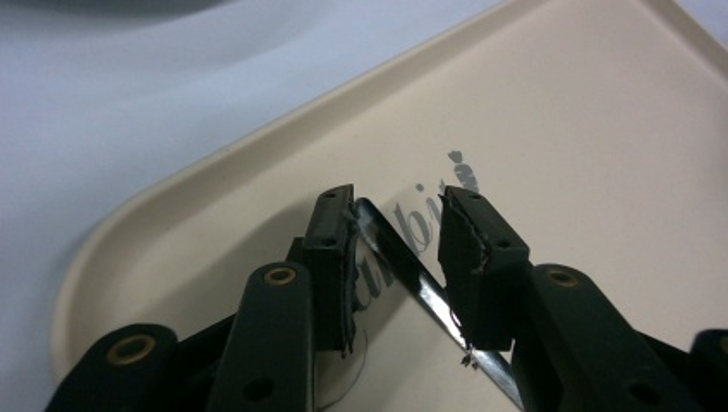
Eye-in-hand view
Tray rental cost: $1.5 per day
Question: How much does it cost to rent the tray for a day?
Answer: Renting the tray costs $1.5 per day.

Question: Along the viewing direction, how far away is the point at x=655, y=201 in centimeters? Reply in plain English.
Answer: It's about 17.5 centimeters away.

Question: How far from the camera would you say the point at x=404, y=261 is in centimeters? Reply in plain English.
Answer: 11.5 centimeters.

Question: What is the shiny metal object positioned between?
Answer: The two black gripper jaws.

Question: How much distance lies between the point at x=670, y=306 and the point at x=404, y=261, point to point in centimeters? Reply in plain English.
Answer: 11.9 centimeters or so.

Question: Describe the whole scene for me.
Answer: Two black gripper jaws reach in over a cream-coloured tray with raised edges and some grey lettering on it. A thin, shiny metal object lies diagonally between the jaws. The tray rests on a pale bluish-white surface.

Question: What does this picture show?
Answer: It shows a black gripper with its jaws on either side of a slim metal object over a cream tray.

